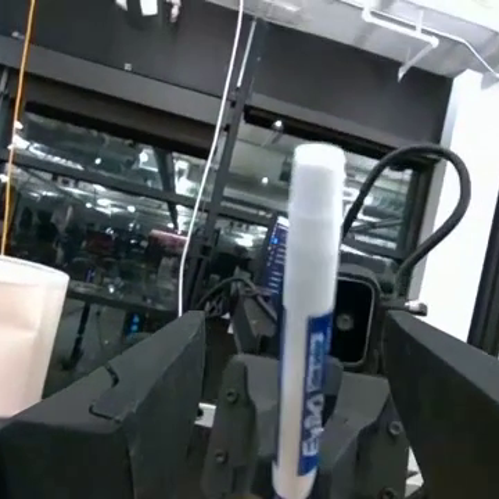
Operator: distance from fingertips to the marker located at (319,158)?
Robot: 44 mm
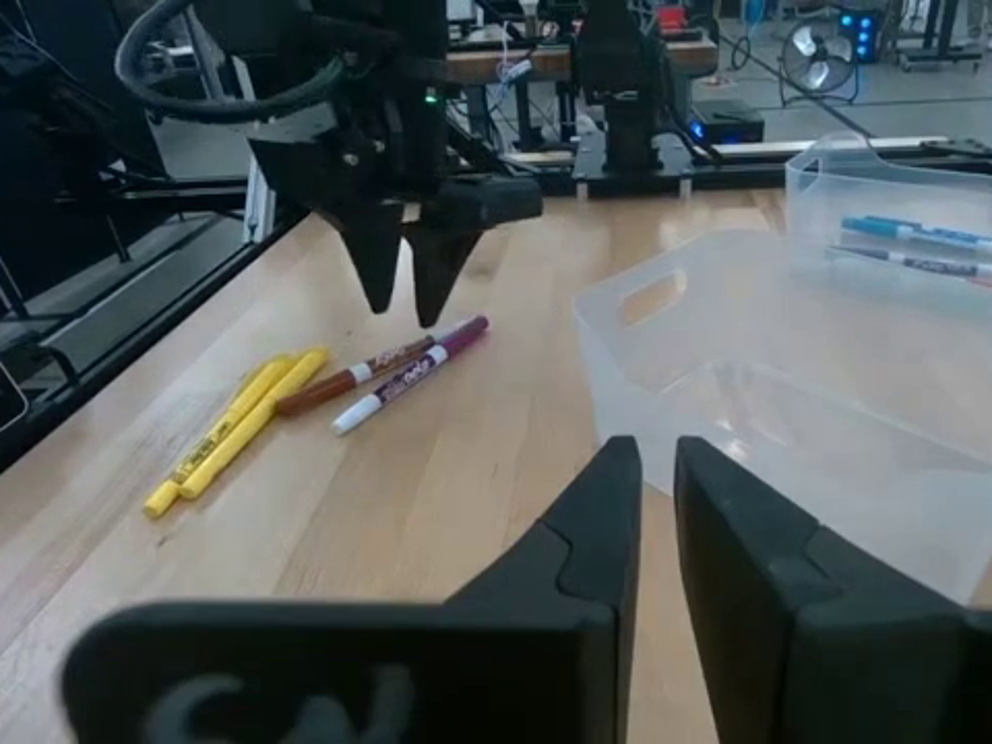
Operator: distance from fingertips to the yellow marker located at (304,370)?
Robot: 363 mm
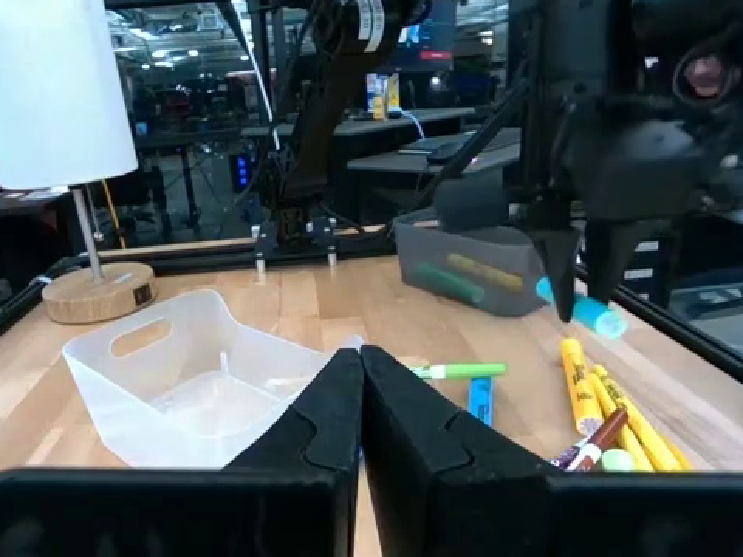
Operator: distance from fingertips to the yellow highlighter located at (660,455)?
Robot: 313 mm
